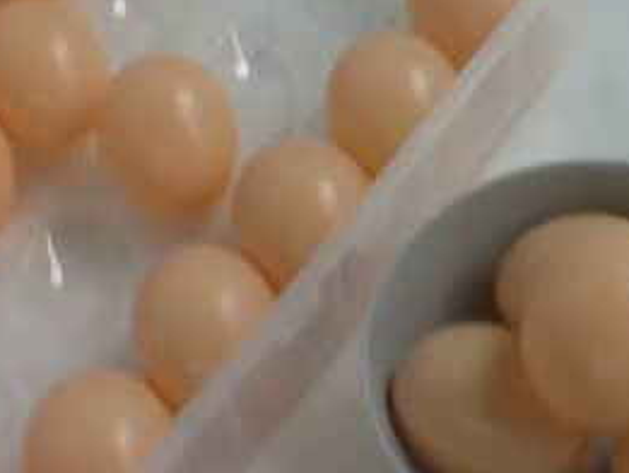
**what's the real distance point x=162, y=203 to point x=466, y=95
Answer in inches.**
My estimate is 4.0 in.

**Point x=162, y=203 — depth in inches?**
Point x=162, y=203 sits about 17.7 in away.

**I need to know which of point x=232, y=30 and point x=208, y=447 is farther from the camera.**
It's point x=232, y=30.

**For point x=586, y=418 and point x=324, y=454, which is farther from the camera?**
That's point x=324, y=454.

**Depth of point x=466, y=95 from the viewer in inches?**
Depth: 16.5 in.

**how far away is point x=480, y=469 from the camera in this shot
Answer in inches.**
That's 14.7 in.

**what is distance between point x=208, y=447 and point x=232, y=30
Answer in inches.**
approx 7.4 in

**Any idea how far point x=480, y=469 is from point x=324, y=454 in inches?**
Best guess: 2.5 in.

